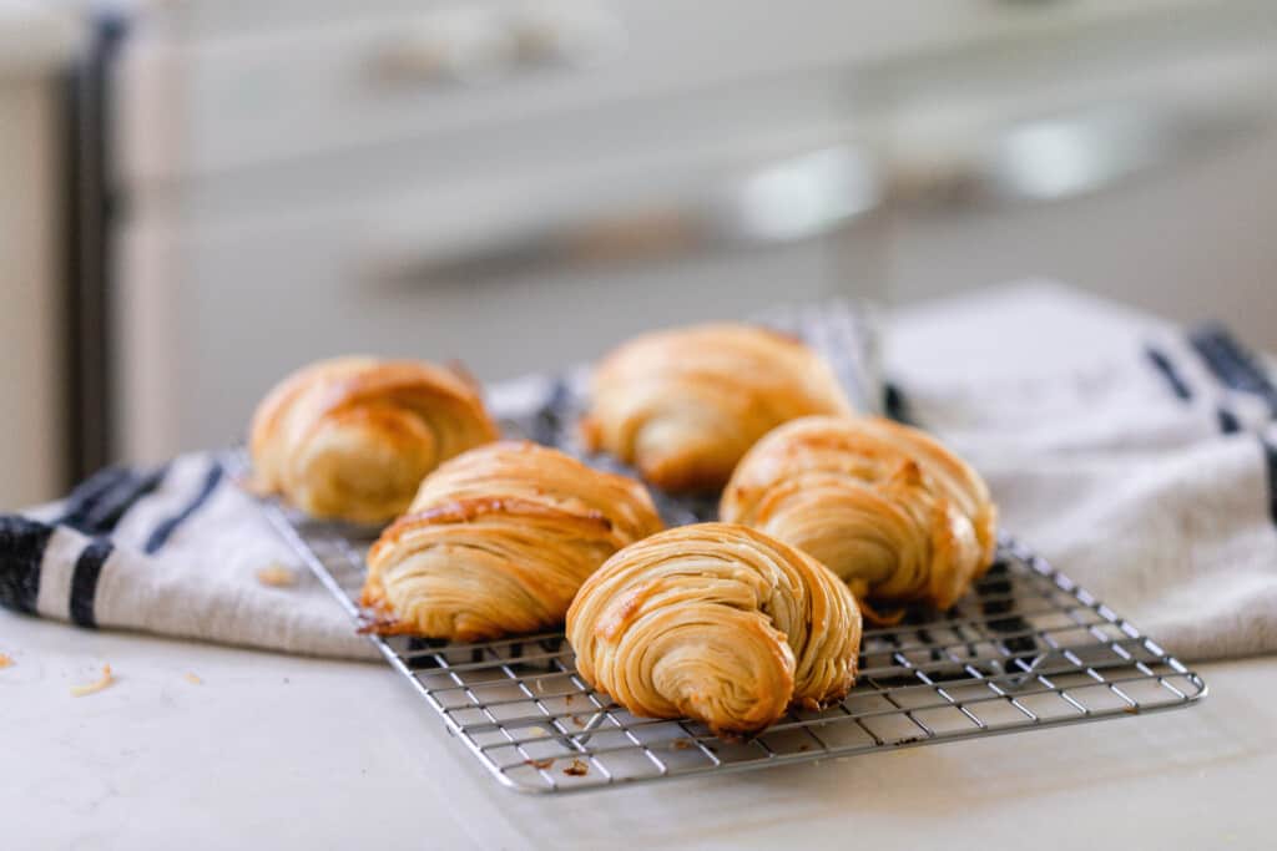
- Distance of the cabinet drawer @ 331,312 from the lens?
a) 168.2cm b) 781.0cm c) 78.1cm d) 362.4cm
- a
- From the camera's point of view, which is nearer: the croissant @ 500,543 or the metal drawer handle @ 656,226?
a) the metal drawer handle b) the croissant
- b
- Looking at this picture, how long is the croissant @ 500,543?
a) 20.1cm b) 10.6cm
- b
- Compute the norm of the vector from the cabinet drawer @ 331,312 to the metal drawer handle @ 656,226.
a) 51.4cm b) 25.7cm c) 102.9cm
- b
